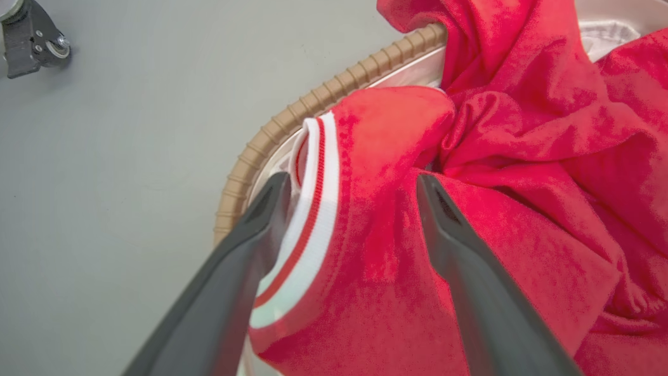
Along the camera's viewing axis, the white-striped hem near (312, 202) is 11.3 cm out.
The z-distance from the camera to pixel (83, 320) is 29.1 cm.
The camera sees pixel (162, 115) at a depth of 31.1 cm.
